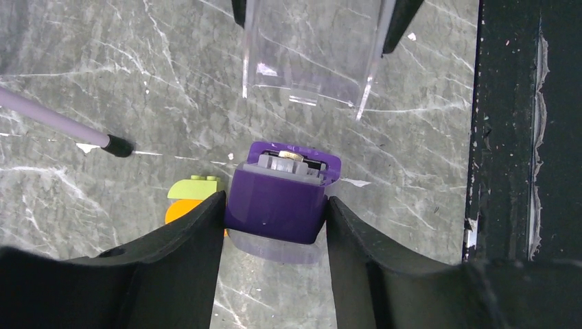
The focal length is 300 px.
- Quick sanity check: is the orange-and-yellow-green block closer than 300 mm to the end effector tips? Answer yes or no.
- Yes
